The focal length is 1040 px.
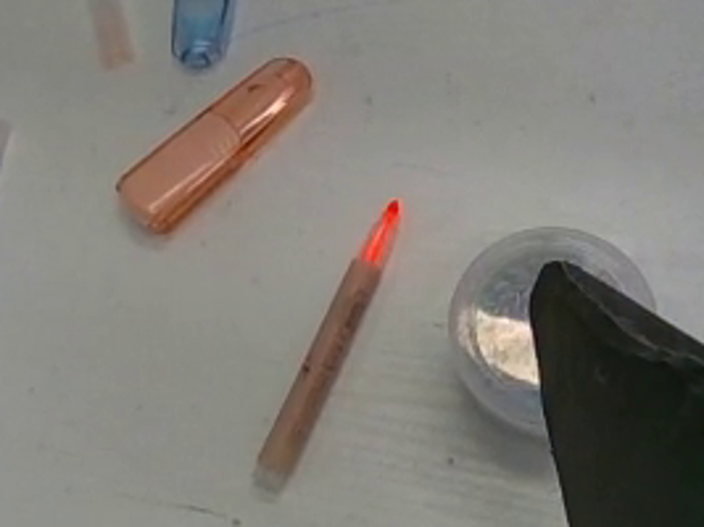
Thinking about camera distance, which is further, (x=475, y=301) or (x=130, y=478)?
(x=130, y=478)

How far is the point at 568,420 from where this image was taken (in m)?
0.137

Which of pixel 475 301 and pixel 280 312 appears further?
pixel 280 312

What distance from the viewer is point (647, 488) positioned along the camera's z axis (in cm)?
10.8

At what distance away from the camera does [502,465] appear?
0.341 metres

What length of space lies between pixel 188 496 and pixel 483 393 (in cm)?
11.0

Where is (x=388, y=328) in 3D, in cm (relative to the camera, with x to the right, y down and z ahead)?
(1.2, 2.2, 35.9)

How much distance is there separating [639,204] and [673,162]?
0.066 feet

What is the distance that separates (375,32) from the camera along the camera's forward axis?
15.63 inches

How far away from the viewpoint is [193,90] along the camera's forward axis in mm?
399

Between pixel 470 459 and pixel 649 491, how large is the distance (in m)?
0.238

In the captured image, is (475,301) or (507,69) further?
(507,69)

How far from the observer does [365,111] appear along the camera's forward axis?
0.387m

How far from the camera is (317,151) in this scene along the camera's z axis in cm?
38.4

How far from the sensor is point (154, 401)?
36.1 cm

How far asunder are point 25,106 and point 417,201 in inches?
6.44

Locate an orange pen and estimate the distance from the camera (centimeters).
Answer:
[330,349], 35.3 centimeters

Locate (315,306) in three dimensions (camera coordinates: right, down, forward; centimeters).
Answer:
(-1.3, 1.5, 36.5)
